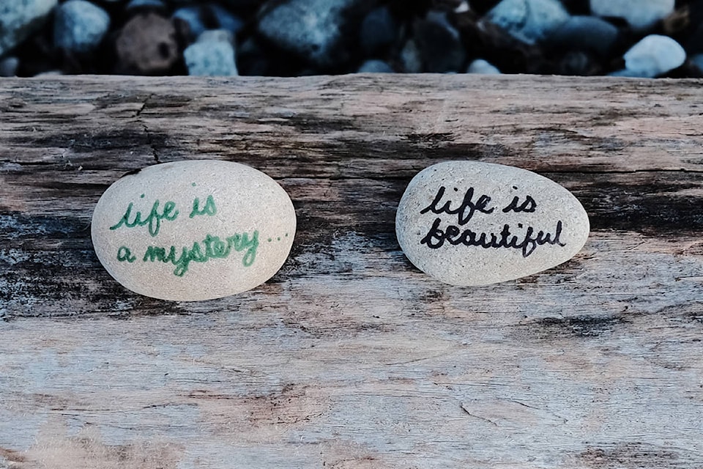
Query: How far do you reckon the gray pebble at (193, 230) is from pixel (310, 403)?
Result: 68 mm
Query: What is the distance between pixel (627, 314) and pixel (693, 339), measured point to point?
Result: 22 mm
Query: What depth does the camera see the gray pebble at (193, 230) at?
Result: 280 mm
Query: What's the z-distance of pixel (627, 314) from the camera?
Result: 291 mm
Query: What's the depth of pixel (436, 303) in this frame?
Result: 295 mm
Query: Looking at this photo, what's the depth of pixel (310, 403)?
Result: 290 mm
